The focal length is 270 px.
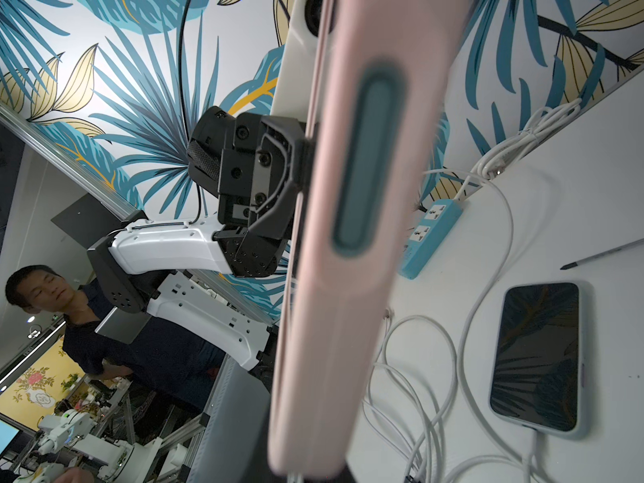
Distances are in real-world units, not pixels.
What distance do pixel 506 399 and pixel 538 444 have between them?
38 millimetres

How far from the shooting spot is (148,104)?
0.568 meters

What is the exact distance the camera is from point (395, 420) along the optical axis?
38.4cm

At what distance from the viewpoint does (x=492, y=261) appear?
0.430 metres

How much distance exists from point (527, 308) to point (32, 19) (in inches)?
38.65

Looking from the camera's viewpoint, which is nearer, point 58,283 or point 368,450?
point 368,450

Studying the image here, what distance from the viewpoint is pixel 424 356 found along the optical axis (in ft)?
1.357

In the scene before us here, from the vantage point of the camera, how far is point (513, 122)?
1.855 feet

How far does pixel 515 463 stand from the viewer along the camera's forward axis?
27.2 centimetres

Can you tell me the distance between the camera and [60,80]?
0.550 metres

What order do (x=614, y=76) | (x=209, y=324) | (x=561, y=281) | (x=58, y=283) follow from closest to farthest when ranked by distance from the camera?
(x=561, y=281) < (x=209, y=324) < (x=614, y=76) < (x=58, y=283)

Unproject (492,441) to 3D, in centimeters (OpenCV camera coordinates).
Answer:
(17.0, 18.9, 29.7)

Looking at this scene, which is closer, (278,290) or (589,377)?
(589,377)

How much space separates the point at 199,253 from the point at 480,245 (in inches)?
16.89

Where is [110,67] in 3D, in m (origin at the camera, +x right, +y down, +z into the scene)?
(-0.454, -0.348, 0.532)

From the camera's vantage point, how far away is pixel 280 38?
1.641ft

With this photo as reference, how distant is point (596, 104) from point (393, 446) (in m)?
0.568

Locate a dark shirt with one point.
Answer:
(102, 347)
